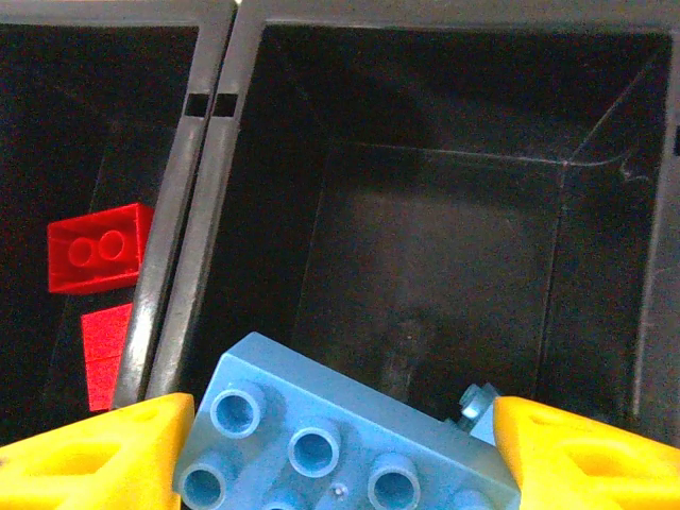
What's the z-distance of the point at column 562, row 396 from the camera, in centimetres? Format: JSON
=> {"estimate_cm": 12.8}
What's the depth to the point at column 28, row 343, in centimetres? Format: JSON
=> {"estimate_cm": 18.8}
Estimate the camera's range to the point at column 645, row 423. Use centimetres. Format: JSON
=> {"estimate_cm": 8.2}
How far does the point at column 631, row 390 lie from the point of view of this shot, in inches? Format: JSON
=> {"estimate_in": 3.4}
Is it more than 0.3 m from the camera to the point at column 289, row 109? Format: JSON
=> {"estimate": false}
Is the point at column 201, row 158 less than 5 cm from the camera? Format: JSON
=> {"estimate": false}
